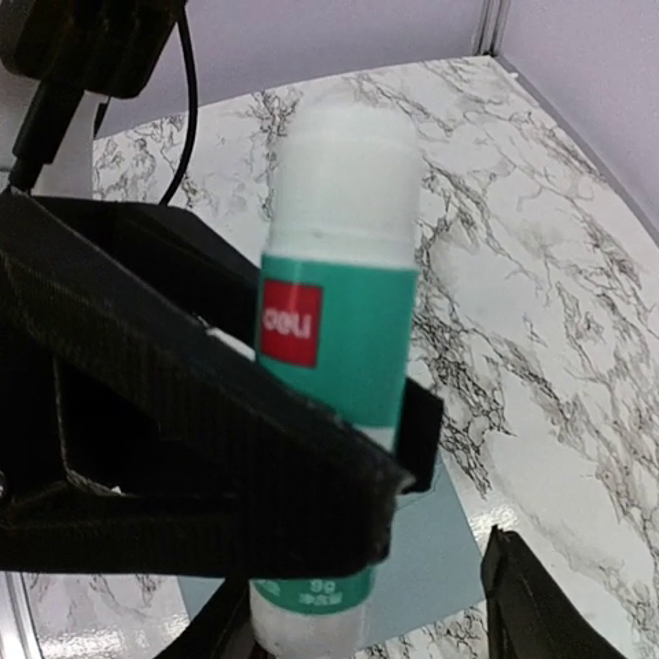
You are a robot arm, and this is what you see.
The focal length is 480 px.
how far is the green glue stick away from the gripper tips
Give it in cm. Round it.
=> 7cm
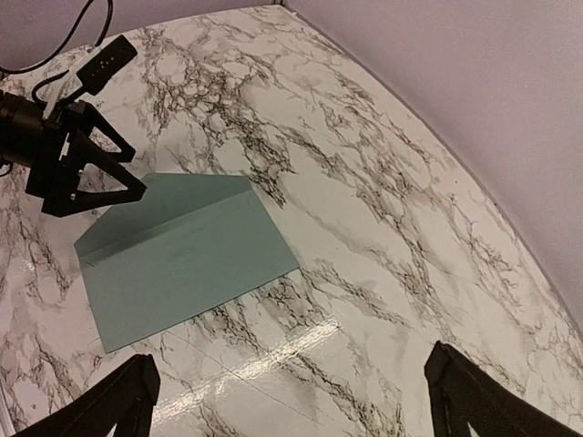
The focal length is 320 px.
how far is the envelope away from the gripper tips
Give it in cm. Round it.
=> 25cm
